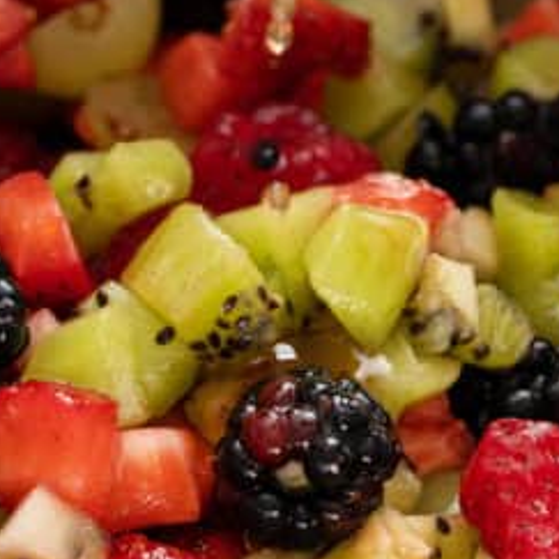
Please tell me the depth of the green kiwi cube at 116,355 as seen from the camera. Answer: 42.5 centimetres
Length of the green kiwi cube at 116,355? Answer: 1.7 centimetres
